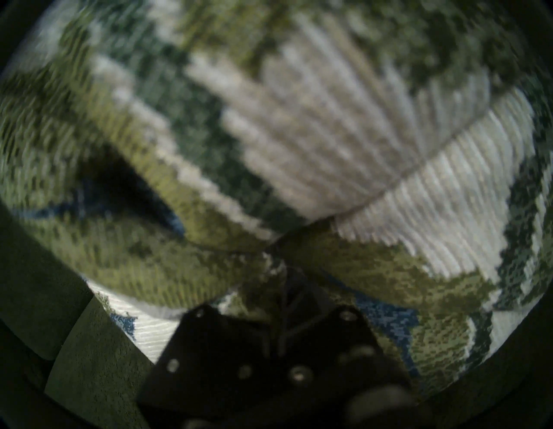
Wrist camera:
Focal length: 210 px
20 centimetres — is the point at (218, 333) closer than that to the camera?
yes
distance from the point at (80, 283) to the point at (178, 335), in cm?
41.6 centimetres
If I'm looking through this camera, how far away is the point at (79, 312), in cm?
32.2 centimetres
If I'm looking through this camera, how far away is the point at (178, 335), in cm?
6.9 centimetres
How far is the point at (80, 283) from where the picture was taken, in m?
0.319 metres
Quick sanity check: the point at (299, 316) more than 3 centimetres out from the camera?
yes
